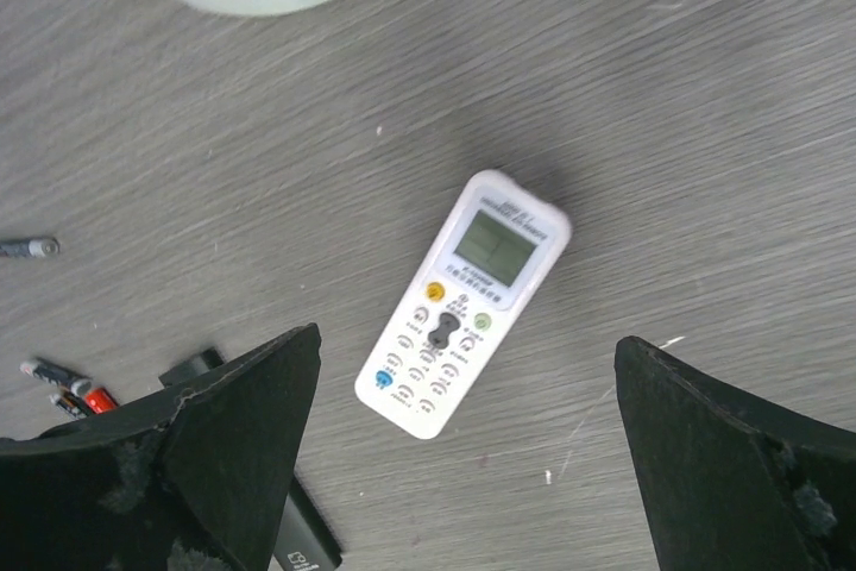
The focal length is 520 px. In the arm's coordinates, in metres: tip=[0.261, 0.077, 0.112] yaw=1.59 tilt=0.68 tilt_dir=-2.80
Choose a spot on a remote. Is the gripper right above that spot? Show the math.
Remote: at (502, 240)
Going straight down, the gripper lands at: (512, 284)
Error right in the picture ~ -0.005 m
Error up in the picture ~ 0.018 m
Picture right, in the arm's axes = (cos(yaw), sin(yaw)) = (cos(1.59), sin(1.59)) = (-0.019, 1.000)
Picture up, in the arm's axes = (-sin(yaw), cos(yaw)) = (-1.000, -0.019)
Move = error right * picture right + error up * picture up = -0.005 * (-0.019, 1.000) + 0.018 * (-1.000, -0.019) = (-0.018, -0.005) m
Goal = tip + move = (0.261, 0.077) + (-0.018, -0.005) = (0.243, 0.072) m
Length of the move = sqrt((-0.018)**2 + (-0.005)**2) = 0.019 m
Lined up (within 0.02 m)? 0.019 < 0.02, so yes
